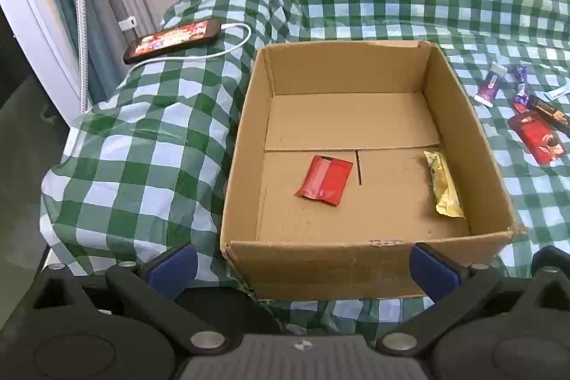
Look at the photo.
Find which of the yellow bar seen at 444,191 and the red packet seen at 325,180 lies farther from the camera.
the red packet
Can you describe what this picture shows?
A robot gripper faces an open container with a couple of wrapped items in it, set on a checkered cloth with a phone and more small packets nearby.
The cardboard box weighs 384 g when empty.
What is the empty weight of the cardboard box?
The cardboard box weighs 384 g when empty.
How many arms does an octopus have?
An octopus has eight arms.
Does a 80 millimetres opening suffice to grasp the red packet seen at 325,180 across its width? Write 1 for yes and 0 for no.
1
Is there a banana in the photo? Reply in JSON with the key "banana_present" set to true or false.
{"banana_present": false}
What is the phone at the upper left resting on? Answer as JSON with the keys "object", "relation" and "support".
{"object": "phone", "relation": "on", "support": "green and white checkered cloth"}
